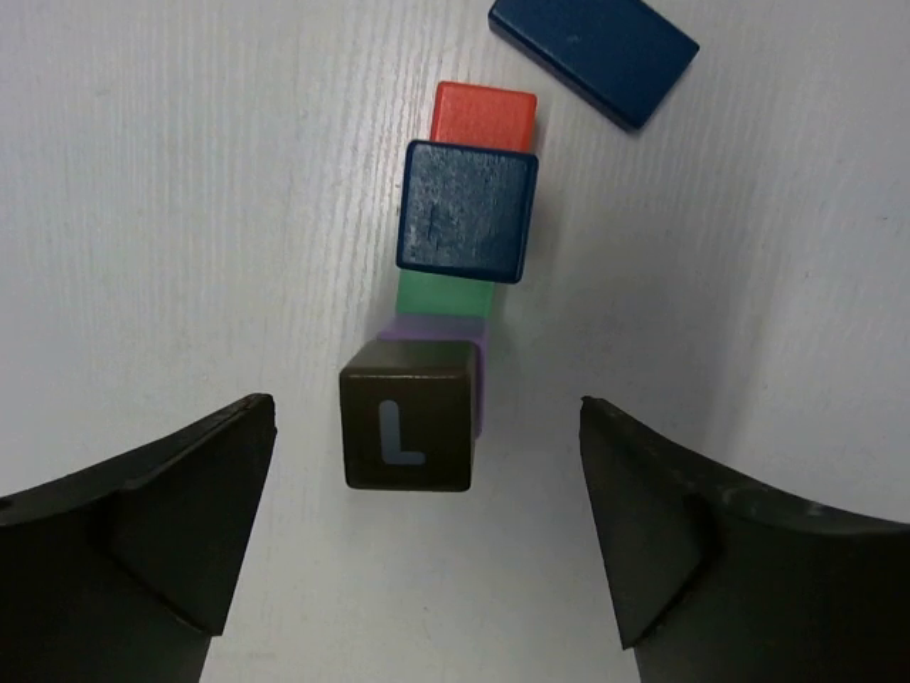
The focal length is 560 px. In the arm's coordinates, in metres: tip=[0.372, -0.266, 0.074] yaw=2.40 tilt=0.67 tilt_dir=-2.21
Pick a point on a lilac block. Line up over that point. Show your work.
Lilac block: pixel (434, 327)
Where the gripper would land: (424, 409)
Error right in the image ~ 0.002 m
Error up in the image ~ 0.020 m
Image right, in the arm's axes = (cos(yaw), sin(yaw)) = (cos(2.40), sin(2.40)) = (-0.737, 0.675)
Image up, in the arm's axes = (-sin(yaw), cos(yaw)) = (-0.675, -0.737)
Move = error right * image right + error up * image up = 0.002 * (-0.737, 0.675) + 0.020 * (-0.675, -0.737) = (-0.015, -0.013) m
Goal = tip + move = (0.372, -0.266) + (-0.015, -0.013) = (0.357, -0.279) m
Length of the move = sqrt((-0.015)**2 + (-0.013)**2) = 0.01985 m
Lined up before moving (within 0.02 m)? 0.01985 < 0.02, so yes
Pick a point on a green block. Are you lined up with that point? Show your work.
Green block: pixel (424, 292)
Where the gripper would land: (424, 409)
Error right in the image ~ -0.004 m
Error up in the image ~ 0.028 m
Image right, in the arm's axes = (cos(yaw), sin(yaw)) = (cos(2.40), sin(2.40)) = (-0.737, 0.675)
Image up, in the arm's axes = (-sin(yaw), cos(yaw)) = (-0.675, -0.737)
Move = error right * image right + error up * image up = -0.004 * (-0.737, 0.675) + 0.028 * (-0.675, -0.737) = (-0.016, -0.023) m
Goal = tip + move = (0.372, -0.266) + (-0.016, -0.023) = (0.356, -0.289) m
Length of the move = sqrt((-0.016)**2 + (-0.023)**2) = 0.028 m
Lined up (within 0.02 m)? 0.028 >= 0.02, so no
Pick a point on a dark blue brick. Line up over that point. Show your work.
Dark blue brick: pixel (614, 50)
Where the gripper would land: (424, 409)
Error right in the image ~ 0.054 m
Error up in the image ~ 0.101 m
Image right, in the arm's axes = (cos(yaw), sin(yaw)) = (cos(2.40), sin(2.40)) = (-0.737, 0.675)
Image up, in the arm's axes = (-sin(yaw), cos(yaw)) = (-0.675, -0.737)
Move = error right * image right + error up * image up = 0.054 * (-0.737, 0.675) + 0.101 * (-0.675, -0.737) = (-0.108, -0.038) m
Goal = tip + move = (0.372, -0.266) + (-0.108, -0.038) = (0.264, -0.304) m
Length of the move = sqrt((-0.108)**2 + (-0.038)**2) = 0.114 m
Lined up before moving (within 0.02 m)? 0.114 >= 0.02, so no
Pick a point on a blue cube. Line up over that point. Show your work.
Blue cube: pixel (465, 195)
Where the gripper would land: (424, 409)
Error right in the image ~ 0.012 m
Error up in the image ~ 0.055 m
Image right, in the arm's axes = (cos(yaw), sin(yaw)) = (cos(2.40), sin(2.40)) = (-0.737, 0.675)
Image up, in the arm's axes = (-sin(yaw), cos(yaw)) = (-0.675, -0.737)
Move = error right * image right + error up * image up = 0.012 * (-0.737, 0.675) + 0.055 * (-0.675, -0.737) = (-0.046, -0.032) m
Goal = tip + move = (0.372, -0.266) + (-0.046, -0.032) = (0.326, -0.298) m
Length of the move = sqrt((-0.046)**2 + (-0.032)**2) = 0.056 m
Lined up before moving (within 0.02 m)? 0.056 >= 0.02, so no
